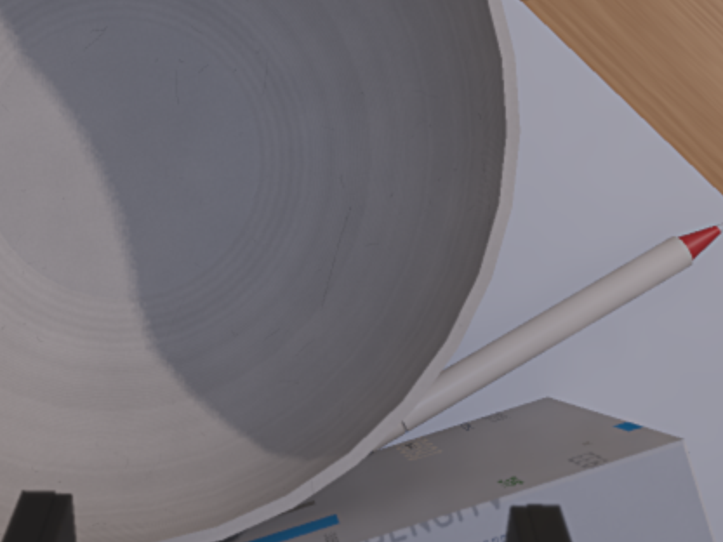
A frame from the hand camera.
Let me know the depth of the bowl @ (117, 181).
Approximately 282mm.

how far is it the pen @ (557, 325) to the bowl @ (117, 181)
Approximately 129mm.

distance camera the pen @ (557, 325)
Approximately 287mm.

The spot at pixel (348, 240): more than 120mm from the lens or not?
Yes.

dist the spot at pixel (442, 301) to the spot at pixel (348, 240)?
Approximately 45mm.

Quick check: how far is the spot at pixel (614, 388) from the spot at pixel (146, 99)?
Approximately 156mm.

